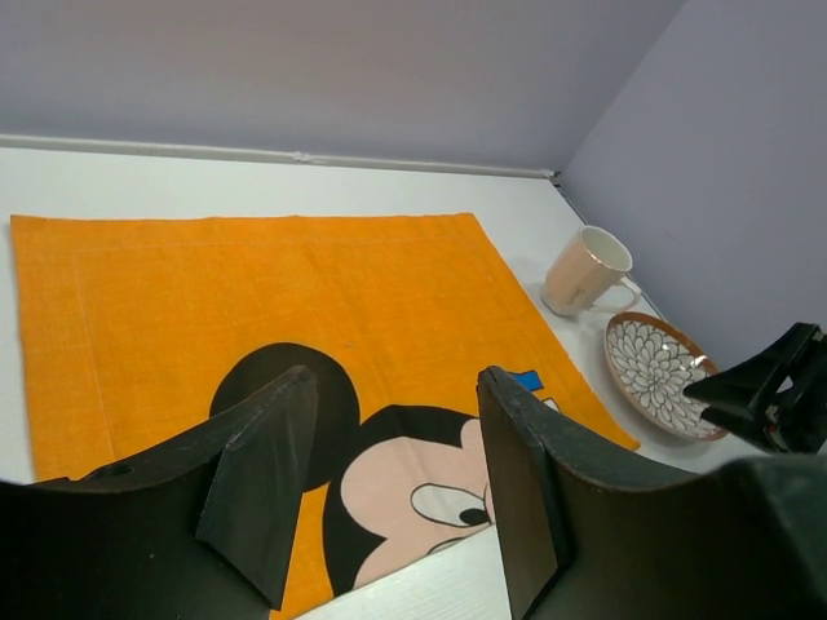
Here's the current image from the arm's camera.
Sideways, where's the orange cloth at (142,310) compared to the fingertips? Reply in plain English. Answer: About 24.9 cm to the left.
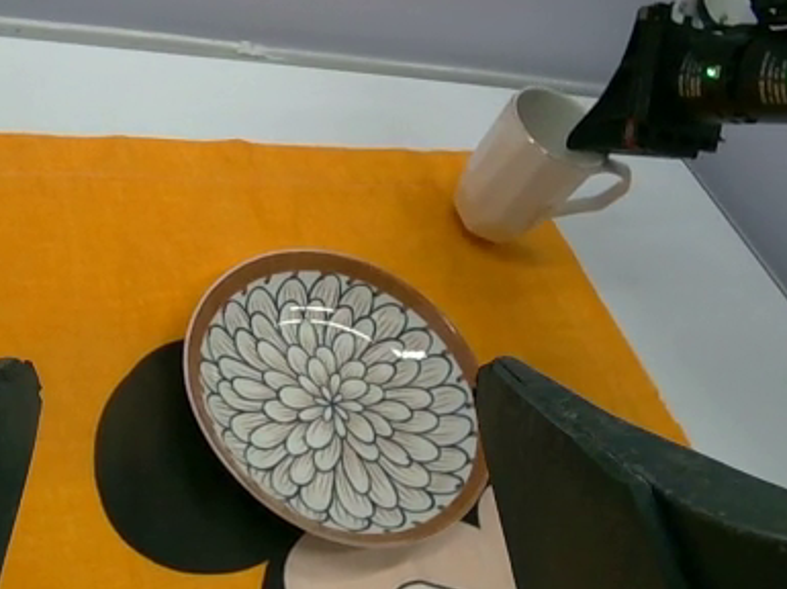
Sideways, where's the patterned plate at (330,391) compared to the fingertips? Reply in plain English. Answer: About 3.4 cm to the right.
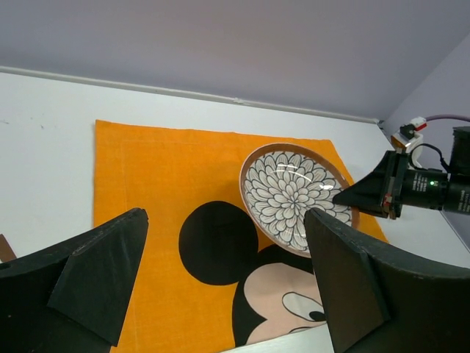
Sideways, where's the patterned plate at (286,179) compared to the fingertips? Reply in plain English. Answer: About 9.0 cm to the right.
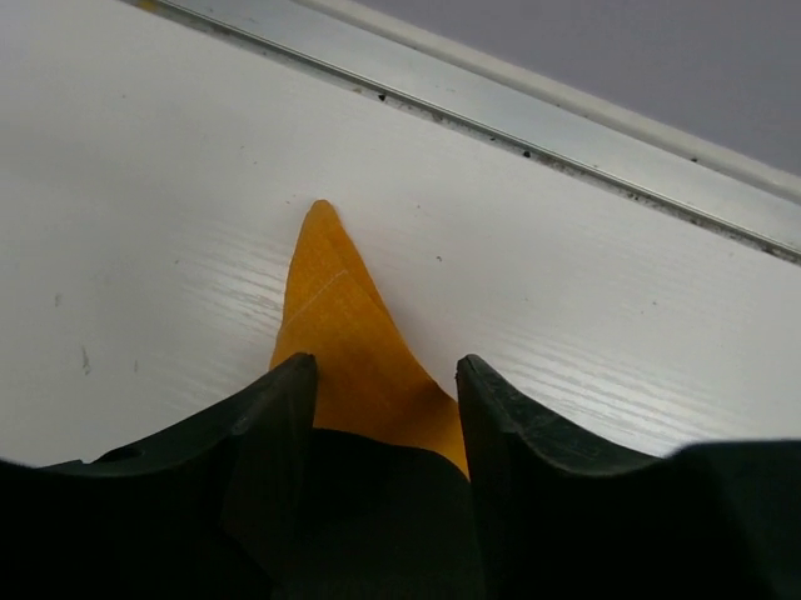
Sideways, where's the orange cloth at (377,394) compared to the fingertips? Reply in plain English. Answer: About 0.4 cm to the left.
